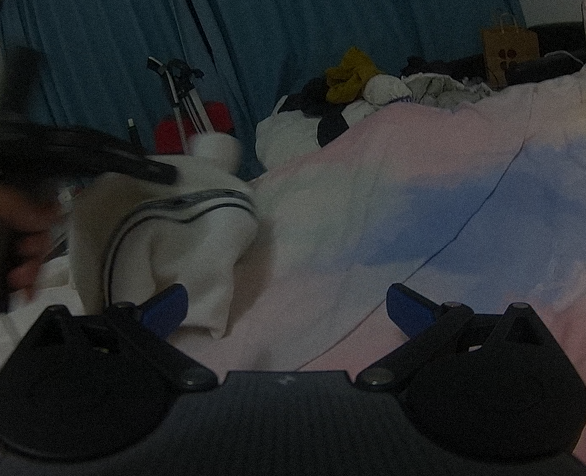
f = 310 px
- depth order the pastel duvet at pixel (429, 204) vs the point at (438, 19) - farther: the point at (438, 19)
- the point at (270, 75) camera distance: 1.438m
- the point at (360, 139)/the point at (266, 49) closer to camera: the point at (360, 139)
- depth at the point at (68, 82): 1.292m
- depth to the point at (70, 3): 1.060m
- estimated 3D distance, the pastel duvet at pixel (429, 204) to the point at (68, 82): 1.951m
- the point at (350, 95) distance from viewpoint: 1.095m
